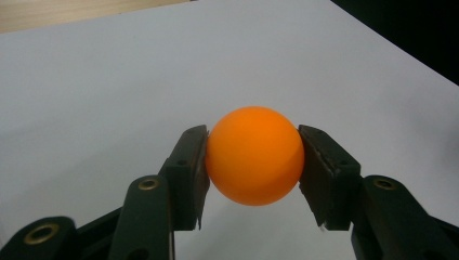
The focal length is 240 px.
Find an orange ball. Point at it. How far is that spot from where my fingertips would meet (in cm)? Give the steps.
Where the fingertips would meet: pixel (249, 145), depth ≈ 11.4 cm
Orange ball: pixel (256, 151), depth ≈ 7.2 cm
Forward = object depth − fingertip depth = 7.2 − 11.4 = -4.2 cm
Right of the fingertips ≈ -0.2 cm
Down from the fingertips ≈ -0.1 cm
Straight-line distance = √(forward² + right² + down²) = √((-4.2)² + (-0.2)² + (-0.1)²) = 4.2 cm
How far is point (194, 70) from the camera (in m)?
0.260
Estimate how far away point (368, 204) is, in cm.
6.2
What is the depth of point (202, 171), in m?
0.085
